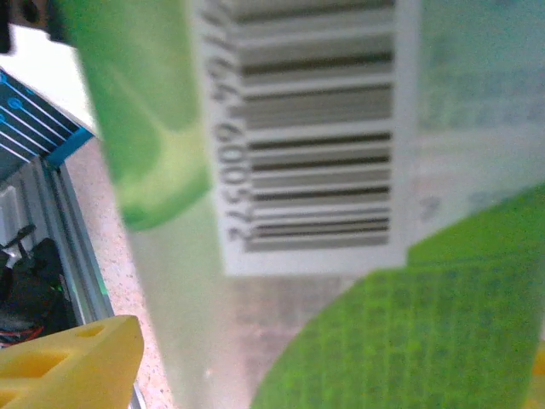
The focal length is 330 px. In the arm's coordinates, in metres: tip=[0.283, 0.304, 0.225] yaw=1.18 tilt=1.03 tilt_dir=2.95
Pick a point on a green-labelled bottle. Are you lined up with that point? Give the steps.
Green-labelled bottle: at (341, 214)
Going straight down, the gripper lands at: (365, 379)
Offset right in the picture ≈ 0.026 m (measured parallel to the ground, though from here the point appears left of the landing spot)
Offset up in the picture ≈ 0.008 m
Picture right, in the arm's axes = (cos(yaw), sin(yaw)) = (cos(1.18), sin(1.18)) = (0.381, 0.925)
Picture up, in the arm's axes = (-sin(yaw), cos(yaw)) = (-0.925, 0.381)
Move = offset right * picture right + offset up * picture up = 0.026 * (0.381, 0.925) + 0.008 * (-0.925, 0.381) = (0.003, 0.027) m
New position = tip + move = (0.283, 0.304) + (0.003, 0.027) = (0.286, 0.331) m
Length of the move = sqrt(0.003^2 + 0.027^2) = 0.027 m
Lined up (within 0.02 m)? 0.027 >= 0.02, so no
